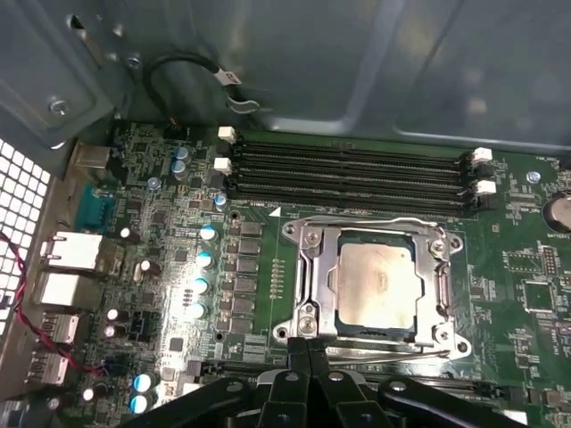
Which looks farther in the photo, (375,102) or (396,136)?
(396,136)

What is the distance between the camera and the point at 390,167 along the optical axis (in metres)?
0.213

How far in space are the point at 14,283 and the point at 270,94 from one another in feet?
0.499

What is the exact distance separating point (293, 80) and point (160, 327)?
0.477ft

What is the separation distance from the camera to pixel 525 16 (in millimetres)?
134

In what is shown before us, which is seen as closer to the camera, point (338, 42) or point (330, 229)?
point (338, 42)

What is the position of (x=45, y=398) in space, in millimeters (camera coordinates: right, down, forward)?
(-110, 84, 163)

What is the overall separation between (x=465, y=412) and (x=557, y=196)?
6.81 inches

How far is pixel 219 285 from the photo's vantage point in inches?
7.46

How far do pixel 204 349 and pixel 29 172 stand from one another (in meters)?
0.115

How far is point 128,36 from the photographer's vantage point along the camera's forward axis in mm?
157

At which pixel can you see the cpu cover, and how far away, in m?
(314, 259), 0.191 m

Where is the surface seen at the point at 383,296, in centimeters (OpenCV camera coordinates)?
(5.2, 4.1, 18.3)

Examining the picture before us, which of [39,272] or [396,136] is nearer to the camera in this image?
[39,272]

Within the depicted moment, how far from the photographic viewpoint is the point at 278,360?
179mm

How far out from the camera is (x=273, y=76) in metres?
0.181

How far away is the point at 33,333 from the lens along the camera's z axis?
0.161 metres

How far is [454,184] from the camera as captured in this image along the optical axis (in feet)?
0.684
